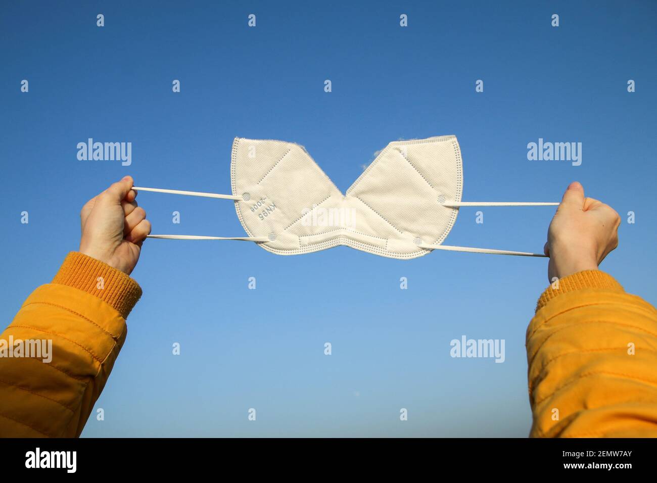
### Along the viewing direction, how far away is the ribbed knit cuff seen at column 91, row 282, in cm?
Around 61.5 centimeters.

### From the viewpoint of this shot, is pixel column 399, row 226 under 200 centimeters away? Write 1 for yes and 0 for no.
1

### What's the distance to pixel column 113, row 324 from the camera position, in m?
0.601 meters.

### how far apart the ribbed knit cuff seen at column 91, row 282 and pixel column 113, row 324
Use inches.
My estimate is 1.9 inches.

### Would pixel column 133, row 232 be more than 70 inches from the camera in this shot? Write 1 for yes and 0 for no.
0

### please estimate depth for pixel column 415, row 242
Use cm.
The camera is 84.3 centimeters from pixel column 415, row 242.

